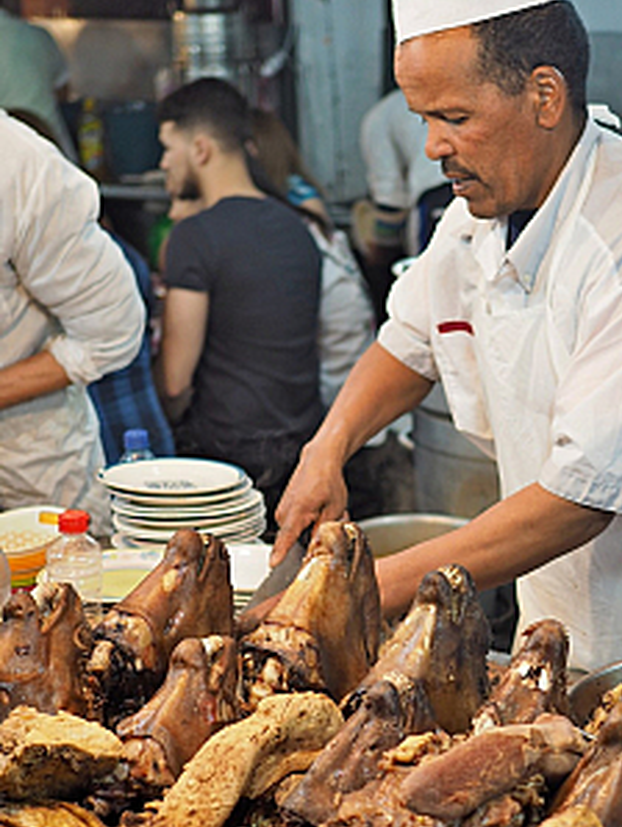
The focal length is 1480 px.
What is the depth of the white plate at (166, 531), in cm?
323.4
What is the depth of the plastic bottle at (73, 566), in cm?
277.3
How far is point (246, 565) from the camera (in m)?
3.018
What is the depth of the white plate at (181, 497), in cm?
324.2
